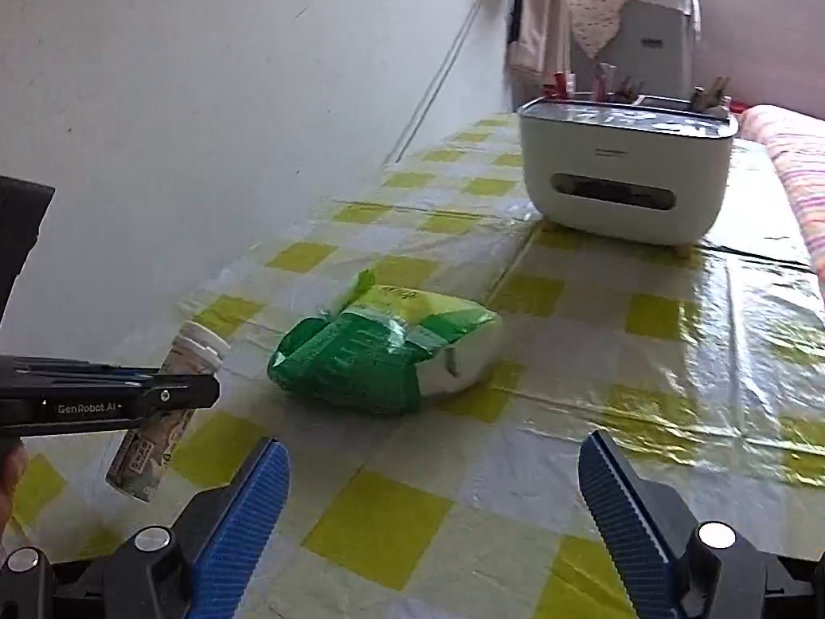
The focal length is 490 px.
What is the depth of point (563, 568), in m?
0.19
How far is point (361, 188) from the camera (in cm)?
63.1
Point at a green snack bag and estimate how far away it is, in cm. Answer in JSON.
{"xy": [387, 347], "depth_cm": 26.4}
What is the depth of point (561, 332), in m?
0.34
